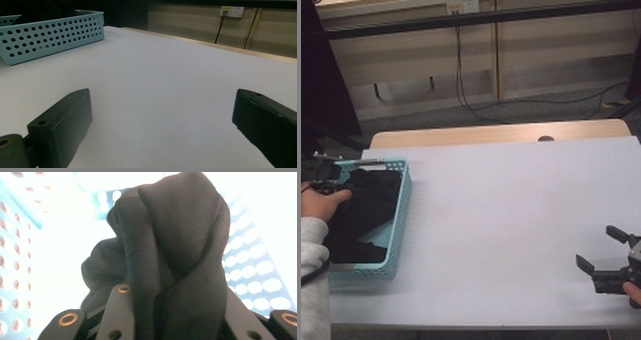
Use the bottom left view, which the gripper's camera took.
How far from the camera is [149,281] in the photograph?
6.9cm

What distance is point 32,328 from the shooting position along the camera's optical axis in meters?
0.126

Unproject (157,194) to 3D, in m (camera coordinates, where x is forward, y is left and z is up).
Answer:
(0.076, -0.005, 0.031)

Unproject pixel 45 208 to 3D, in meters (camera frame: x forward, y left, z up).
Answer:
(0.151, 0.103, 0.047)

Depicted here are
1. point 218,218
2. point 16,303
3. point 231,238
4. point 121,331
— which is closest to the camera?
point 121,331

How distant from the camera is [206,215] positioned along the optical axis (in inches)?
2.87

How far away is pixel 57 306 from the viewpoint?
0.151m

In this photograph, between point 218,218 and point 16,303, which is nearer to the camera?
point 218,218

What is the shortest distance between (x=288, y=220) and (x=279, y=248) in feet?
0.221

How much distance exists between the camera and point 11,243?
118 millimetres

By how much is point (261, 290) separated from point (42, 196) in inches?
8.39

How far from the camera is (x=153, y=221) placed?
7.5 centimetres

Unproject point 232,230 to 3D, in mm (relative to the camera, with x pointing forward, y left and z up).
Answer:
(152, -85, 25)

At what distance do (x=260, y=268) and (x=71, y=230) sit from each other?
0.648 ft

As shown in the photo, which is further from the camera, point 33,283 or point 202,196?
point 33,283

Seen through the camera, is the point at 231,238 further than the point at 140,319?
Yes

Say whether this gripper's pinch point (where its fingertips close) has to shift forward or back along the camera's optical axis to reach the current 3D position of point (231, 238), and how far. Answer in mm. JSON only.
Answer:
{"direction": "forward", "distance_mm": 41}

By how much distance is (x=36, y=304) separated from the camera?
0.451 ft

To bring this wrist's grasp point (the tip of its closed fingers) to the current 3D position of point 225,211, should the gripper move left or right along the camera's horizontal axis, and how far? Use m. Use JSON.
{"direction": "right", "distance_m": 0.029}

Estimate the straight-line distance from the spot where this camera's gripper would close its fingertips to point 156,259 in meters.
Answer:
0.041

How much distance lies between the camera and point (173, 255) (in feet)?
0.237

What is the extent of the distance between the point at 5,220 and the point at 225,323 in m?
0.160

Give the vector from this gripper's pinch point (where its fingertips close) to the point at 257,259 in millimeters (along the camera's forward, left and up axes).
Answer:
(19, -86, 4)

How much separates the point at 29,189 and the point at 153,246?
0.128 meters

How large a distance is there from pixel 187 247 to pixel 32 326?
0.470 feet

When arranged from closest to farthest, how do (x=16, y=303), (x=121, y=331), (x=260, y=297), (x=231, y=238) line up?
(x=121, y=331) < (x=16, y=303) < (x=260, y=297) < (x=231, y=238)

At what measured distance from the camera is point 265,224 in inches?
9.79
